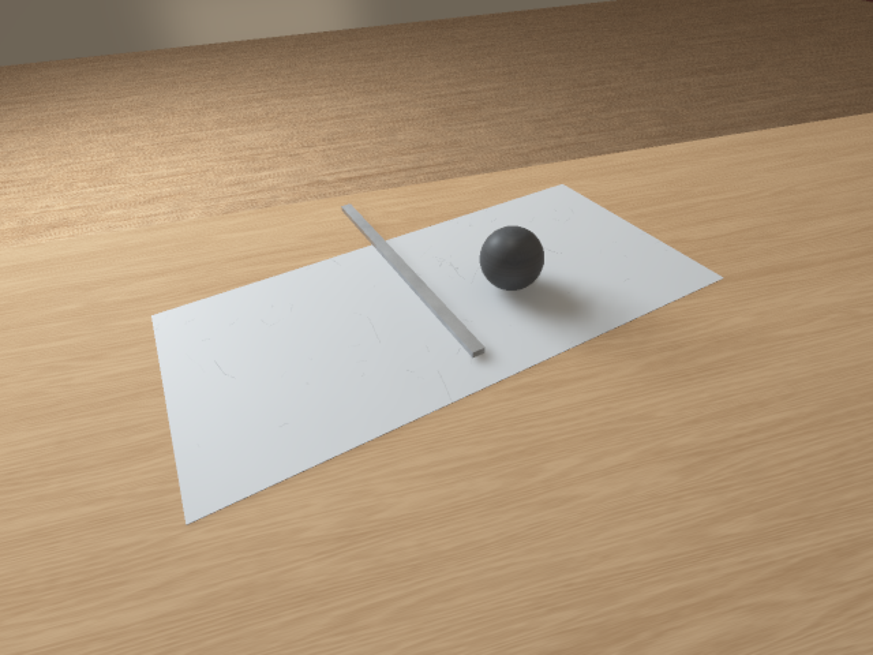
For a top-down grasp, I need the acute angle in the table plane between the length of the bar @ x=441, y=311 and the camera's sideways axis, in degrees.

61°.

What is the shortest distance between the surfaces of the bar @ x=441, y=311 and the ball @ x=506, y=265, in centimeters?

4.4 centimeters.

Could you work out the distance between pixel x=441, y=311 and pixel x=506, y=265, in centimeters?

6.7 centimeters.

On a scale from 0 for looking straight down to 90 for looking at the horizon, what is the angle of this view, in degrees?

48°.

